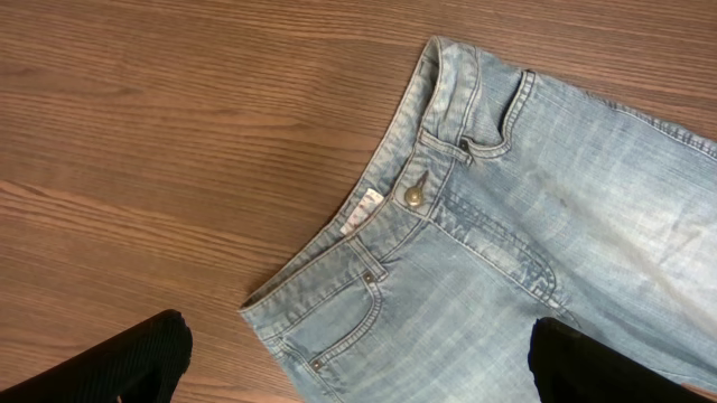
Input: How far off is the denim shorts at pixel <527, 213> from the hand's fingertips (millimeters)?
Output: Close to 292 mm.
